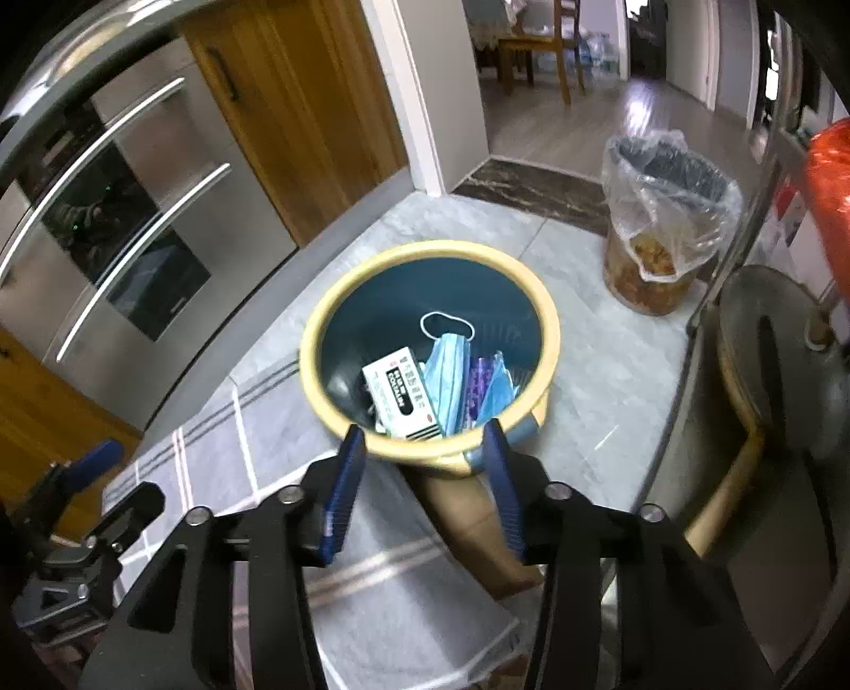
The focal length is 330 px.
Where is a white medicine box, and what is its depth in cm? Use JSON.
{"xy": [401, 393], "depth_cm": 41.1}
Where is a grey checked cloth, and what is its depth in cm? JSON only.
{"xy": [255, 451], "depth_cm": 31.8}
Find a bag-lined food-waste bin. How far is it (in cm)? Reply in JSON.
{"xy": [659, 229], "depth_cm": 36.8}
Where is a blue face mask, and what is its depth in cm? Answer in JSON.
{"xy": [449, 372], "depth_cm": 41.9}
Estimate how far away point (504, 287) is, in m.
0.365
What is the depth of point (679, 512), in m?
0.279
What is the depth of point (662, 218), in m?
0.353
